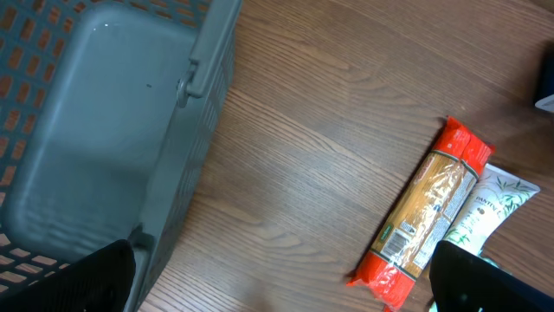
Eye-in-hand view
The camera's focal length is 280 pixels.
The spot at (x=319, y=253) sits 0.43 m from the camera.
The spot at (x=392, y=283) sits 0.40 m from the camera.
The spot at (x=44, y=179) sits 0.39 m from the camera.
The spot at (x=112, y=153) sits 0.40 m from the camera.
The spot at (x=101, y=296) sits 0.08 m from the camera.
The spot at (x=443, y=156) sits 0.42 m from the camera.
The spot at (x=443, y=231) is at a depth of 0.41 m.
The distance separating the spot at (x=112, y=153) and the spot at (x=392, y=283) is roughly 0.44 m.
